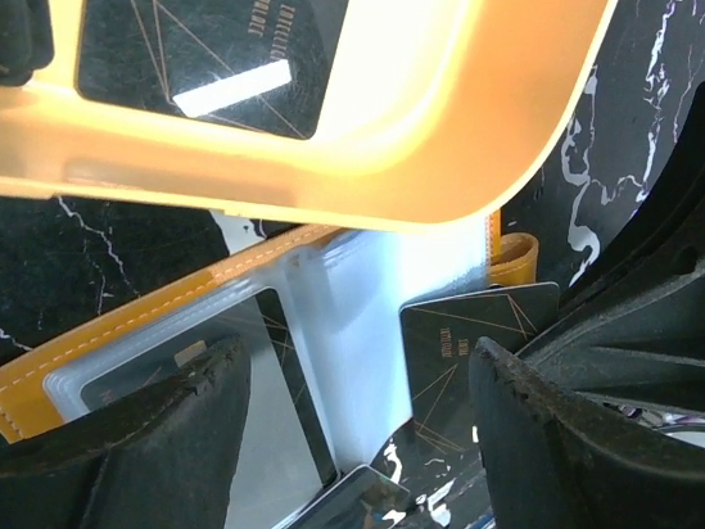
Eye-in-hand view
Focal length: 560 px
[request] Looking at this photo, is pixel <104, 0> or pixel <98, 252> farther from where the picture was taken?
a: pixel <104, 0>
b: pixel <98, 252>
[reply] b
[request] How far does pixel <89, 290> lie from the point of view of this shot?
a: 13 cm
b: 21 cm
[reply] a
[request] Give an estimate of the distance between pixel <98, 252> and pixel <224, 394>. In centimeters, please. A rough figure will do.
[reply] 4 cm
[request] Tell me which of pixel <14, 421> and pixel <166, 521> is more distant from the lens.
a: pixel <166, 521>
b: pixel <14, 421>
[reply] b
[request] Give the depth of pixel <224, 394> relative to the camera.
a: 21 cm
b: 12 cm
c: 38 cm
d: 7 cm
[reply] b
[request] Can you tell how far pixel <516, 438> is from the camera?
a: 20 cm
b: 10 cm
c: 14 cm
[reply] b
